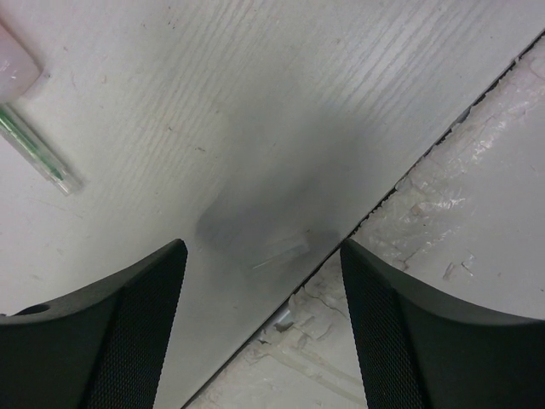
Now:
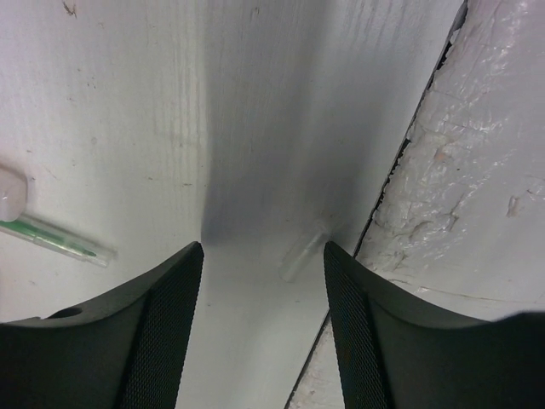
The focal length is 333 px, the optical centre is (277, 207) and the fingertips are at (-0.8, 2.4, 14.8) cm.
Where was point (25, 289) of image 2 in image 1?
out of view
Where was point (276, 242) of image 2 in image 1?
[250, 238]
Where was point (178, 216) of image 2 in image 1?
[173, 176]
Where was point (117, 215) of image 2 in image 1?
[113, 148]
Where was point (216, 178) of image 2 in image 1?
[230, 156]
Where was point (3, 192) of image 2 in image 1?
[15, 71]
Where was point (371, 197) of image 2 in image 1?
[347, 227]
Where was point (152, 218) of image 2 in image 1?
[145, 166]
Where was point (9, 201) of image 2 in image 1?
[14, 82]
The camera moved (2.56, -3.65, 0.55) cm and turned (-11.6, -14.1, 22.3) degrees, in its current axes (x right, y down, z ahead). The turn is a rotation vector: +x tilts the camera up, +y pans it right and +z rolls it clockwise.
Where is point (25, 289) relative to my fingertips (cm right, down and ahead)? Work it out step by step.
Same point in image 1: out of view, so can't triangulate
Depth: about 18.9 cm
Right of the camera: about -14.6 cm
Down from the camera: about 4.7 cm
From the fingertips = (right, down, depth) - fingertips = (-14.6, 4.7, 18.9) - (-0.8, 2.4, 14.8) = (-13.8, 2.3, 4.1) cm
Would the fingertips close on that exact spot? no
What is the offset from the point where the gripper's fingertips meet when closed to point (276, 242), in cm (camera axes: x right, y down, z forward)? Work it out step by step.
Same point in image 1: (250, 238)
Lens distortion: small
With the camera's turn undone = (250, 238) rotated by (11.6, 14.1, -22.3) degrees = (332, 164)
Disparity in y = 164 - 242 = -78 px
Pixels from centre = 164 - 207 = -43 px
Depth = (focal length * move down - pixels from centre * move ahead) / disparity = (333 * (-3.65) - (-43) * 0.55) / (-78) = (-1215.45 - (-23.65)) / (-78) = -1191.8 / (-78) = 15.3 cm
Right of the camera = (x - centre x) * depth / focal length = (276 - 277) * 15.3 / 333 = 0.0 cm
Down from the camera = (y - centre y) * depth / focal length = (242 - 207) * 15.3 / 333 = 1.6 cm
From the fingertips = (right, down, depth) - fingertips = (0.0, 1.6, 15.3) - (-0.8, 2.4, 14.8) = (0.8, -0.8, 0.5) cm
Would the fingertips close on that exact spot? maybe
